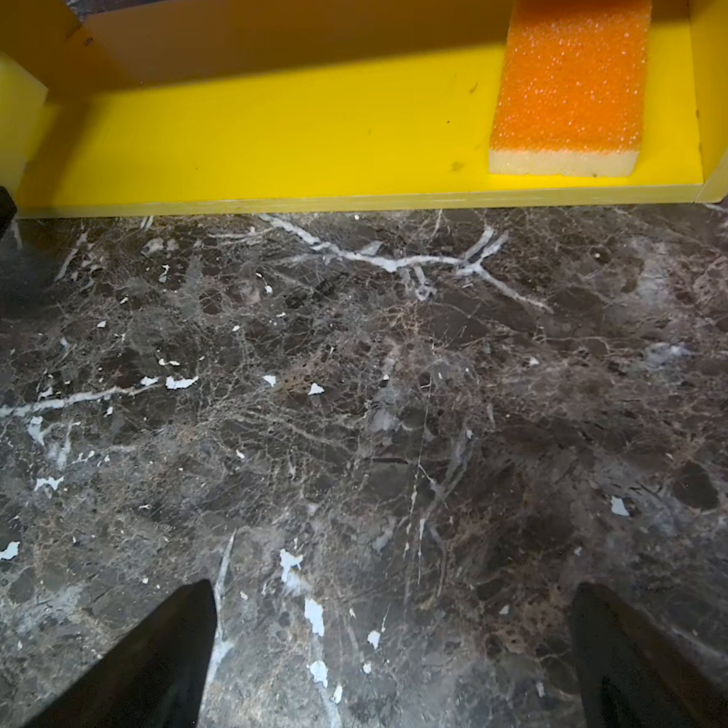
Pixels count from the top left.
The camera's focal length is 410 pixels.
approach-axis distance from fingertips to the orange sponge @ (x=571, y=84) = 18.2cm
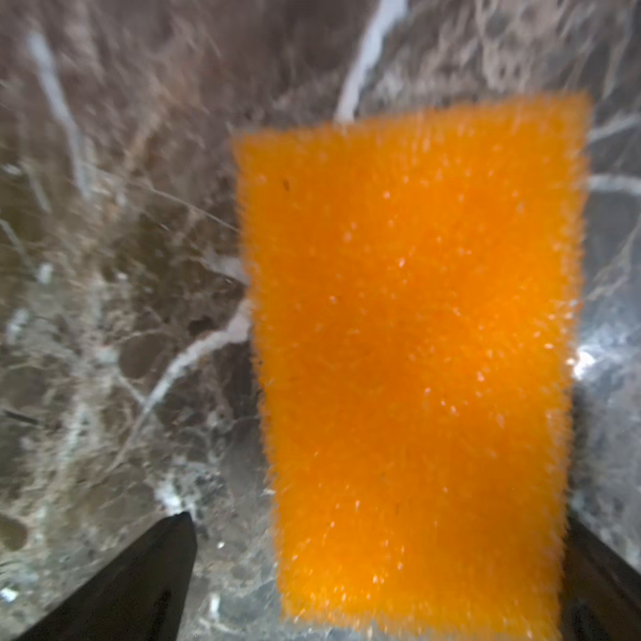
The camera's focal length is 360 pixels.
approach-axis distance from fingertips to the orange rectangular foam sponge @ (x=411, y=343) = 0.6cm
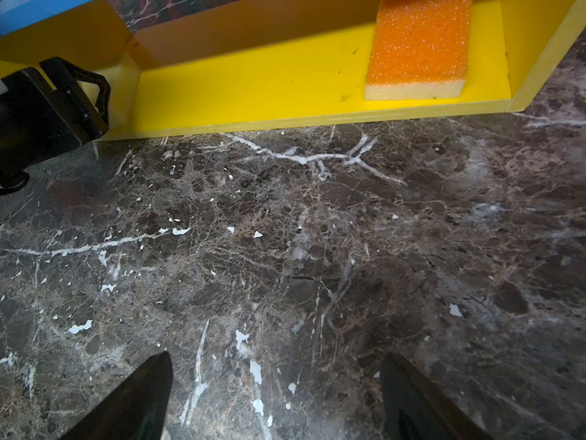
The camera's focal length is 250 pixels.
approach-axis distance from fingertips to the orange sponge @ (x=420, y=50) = 16.6cm
